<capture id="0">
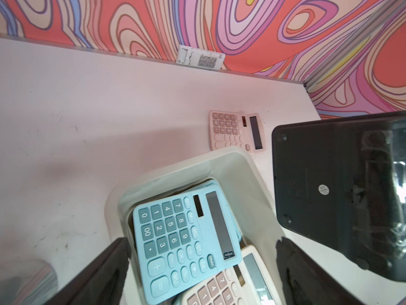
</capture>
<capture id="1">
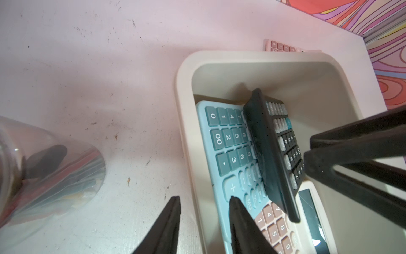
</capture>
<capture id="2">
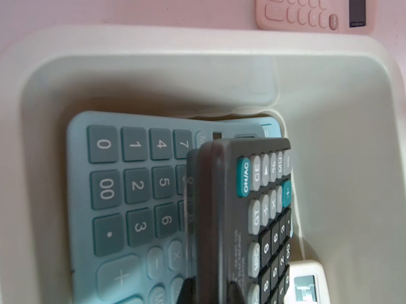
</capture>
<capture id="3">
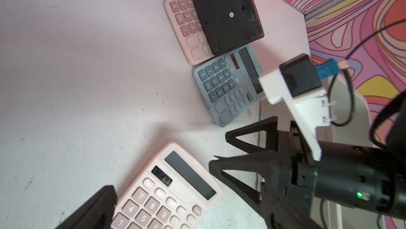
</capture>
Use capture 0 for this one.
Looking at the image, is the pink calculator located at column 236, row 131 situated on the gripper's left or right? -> Horizontally, the pink calculator located at column 236, row 131 is offset from the gripper to the right.
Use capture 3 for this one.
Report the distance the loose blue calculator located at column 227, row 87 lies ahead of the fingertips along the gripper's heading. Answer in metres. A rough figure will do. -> The approach-axis offset between the TCP and the loose blue calculator located at column 227, row 87 is 0.23m.
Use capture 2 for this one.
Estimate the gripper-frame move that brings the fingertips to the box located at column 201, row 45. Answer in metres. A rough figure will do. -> To bring the fingertips to the box located at column 201, row 45, the gripper must move 0.00m to the left, 0.08m up and 0.05m forward.
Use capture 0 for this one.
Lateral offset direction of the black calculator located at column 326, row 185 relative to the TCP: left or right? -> Horizontally, the black calculator located at column 326, row 185 is offset from the gripper to the right.
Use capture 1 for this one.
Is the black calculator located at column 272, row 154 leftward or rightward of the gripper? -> For alignment with the black calculator located at column 272, row 154, the direction of travel is right.
